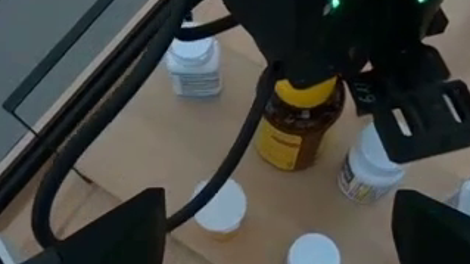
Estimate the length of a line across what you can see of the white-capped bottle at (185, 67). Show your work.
Actual size ~ 4.7 cm
Endpoints: (167, 69), (218, 66)
Size in pixels = sqrt((218 - 167)**2 + (69 - 66)**2) = 51 px
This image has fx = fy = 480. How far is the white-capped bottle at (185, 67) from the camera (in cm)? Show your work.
Depth = focal length * actual size / size in pixels = 480 * 4.7 / 51 = 44.2 cm
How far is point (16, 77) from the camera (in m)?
1.53
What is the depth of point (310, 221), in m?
0.45
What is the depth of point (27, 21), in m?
1.61
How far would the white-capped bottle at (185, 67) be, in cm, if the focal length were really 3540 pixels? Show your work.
Depth = focal length * actual size / size in pixels = 3540 * 4.7 / 51 = 326.2 cm
